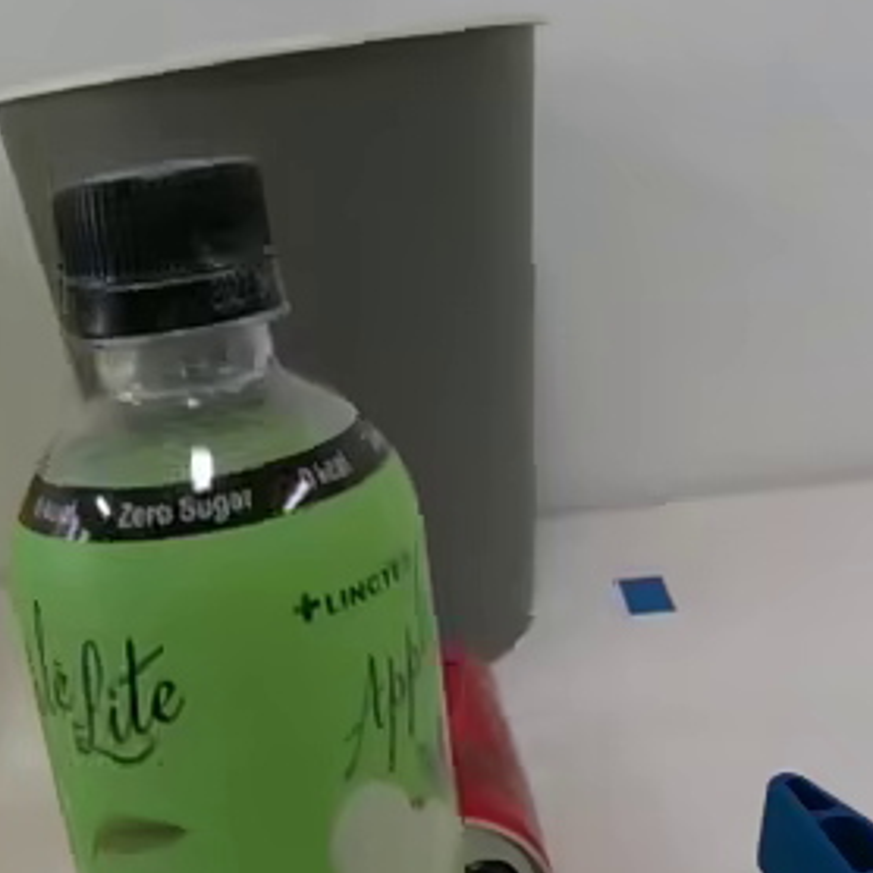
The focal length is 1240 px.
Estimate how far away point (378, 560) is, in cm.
17.1
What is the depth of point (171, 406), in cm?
17.2
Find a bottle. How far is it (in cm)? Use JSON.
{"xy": [227, 629], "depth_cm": 16.2}
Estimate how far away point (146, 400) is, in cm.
17.3
